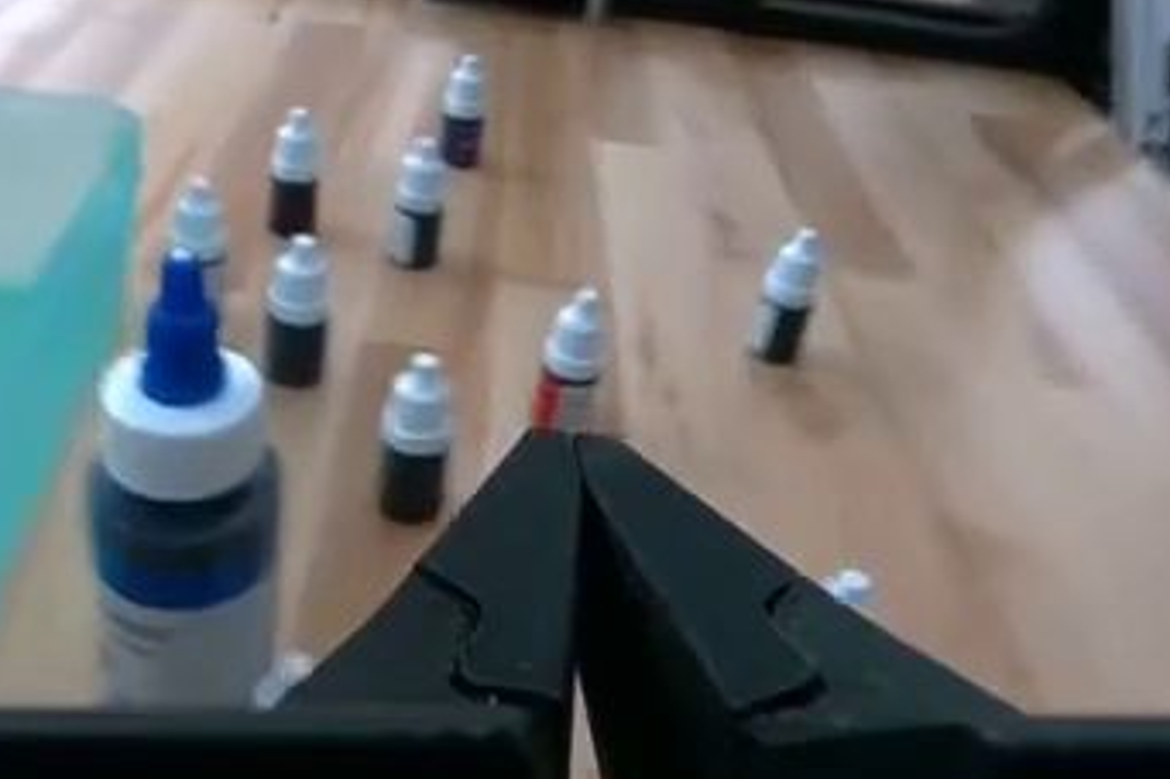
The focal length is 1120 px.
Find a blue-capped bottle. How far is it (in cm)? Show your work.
Pixel: (176, 523)
Opposite edges: (90, 478), (279, 478)
Size in the image = 279 - 90 = 189 px
Real size: about 3.1 cm
Distance from the camera = focal length * real size / size in the image = 1120 * 3.1 / 189 = 18.4 cm
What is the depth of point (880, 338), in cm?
41.9
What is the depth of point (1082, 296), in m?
0.470
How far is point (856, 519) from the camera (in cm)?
33.3
